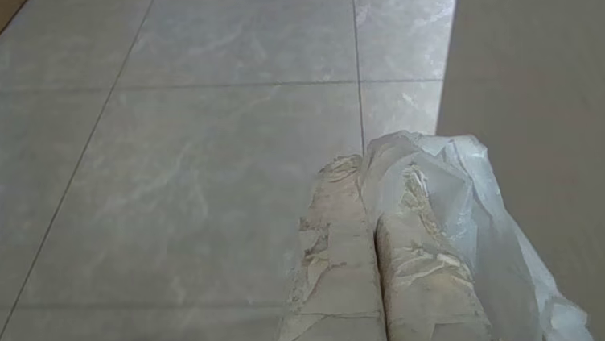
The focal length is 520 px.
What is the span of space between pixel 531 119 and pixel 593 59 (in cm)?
7.5

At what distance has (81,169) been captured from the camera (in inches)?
43.58

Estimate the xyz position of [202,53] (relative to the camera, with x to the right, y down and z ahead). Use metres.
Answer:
(-0.262, -0.302, 1.395)

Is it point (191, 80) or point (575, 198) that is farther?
point (191, 80)

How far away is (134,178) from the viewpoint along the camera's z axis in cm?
107.7

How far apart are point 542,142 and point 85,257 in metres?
0.860

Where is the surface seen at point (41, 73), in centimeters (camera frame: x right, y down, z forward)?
(-67.1, -24.5, 137.7)

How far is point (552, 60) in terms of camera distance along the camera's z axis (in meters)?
0.268

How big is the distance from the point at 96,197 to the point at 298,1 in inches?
33.52

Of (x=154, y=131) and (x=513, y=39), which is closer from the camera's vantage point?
(x=513, y=39)

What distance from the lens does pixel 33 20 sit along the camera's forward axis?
1.575 metres

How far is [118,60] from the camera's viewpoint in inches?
55.09

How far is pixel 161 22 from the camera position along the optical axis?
1525mm

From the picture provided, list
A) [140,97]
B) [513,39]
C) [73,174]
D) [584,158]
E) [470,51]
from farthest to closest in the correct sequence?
[140,97] → [73,174] → [470,51] → [513,39] → [584,158]

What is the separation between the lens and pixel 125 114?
122.9 cm

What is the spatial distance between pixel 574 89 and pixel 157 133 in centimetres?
104.0

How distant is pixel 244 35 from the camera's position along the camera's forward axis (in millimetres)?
1449
